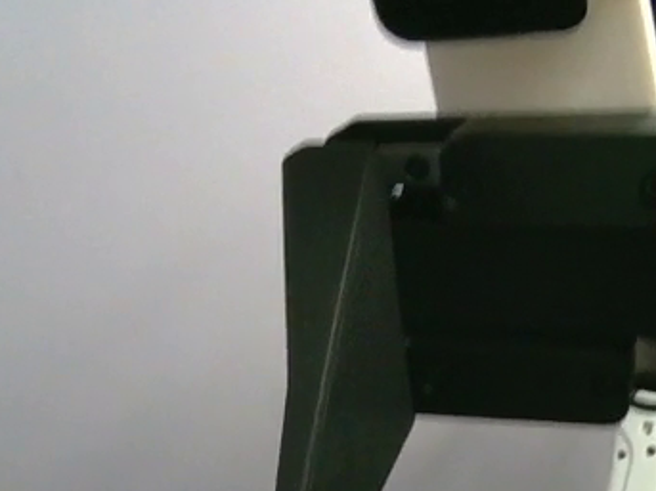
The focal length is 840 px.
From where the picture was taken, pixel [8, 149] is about 837 mm away.
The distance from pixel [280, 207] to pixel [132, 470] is 282 mm.
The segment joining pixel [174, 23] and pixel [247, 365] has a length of 315 mm.
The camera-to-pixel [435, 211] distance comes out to 176 mm.
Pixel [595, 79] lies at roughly 164 mm from the camera.
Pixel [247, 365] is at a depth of 783 mm.
